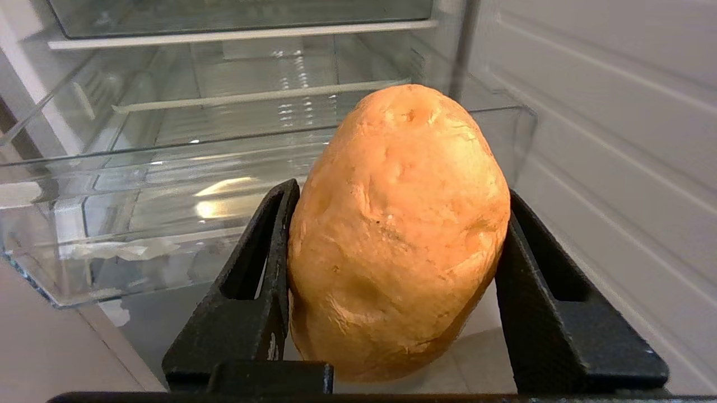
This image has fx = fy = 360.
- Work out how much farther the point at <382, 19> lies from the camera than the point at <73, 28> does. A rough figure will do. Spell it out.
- Five inches.
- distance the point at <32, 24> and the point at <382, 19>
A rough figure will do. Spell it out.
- Seventeen inches.
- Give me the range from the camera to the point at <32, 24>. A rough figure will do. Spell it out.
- Sixteen inches.
